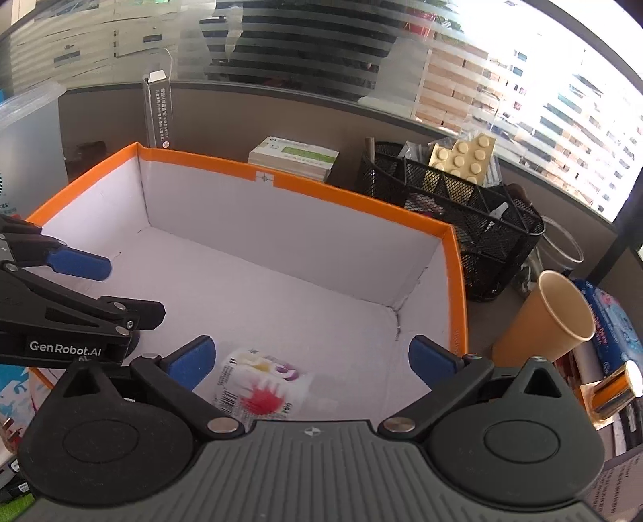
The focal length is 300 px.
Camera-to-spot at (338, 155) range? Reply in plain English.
Along the camera's viewing axis, the spot at (338, 155) is 34.6 cm out.
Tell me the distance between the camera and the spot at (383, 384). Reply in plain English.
The estimated depth of the spot at (383, 384) from the camera is 21.6 cm.
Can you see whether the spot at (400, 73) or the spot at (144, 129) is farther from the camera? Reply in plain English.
Between the spot at (400, 73) and the spot at (144, 129), the one lying at greater depth is the spot at (144, 129).
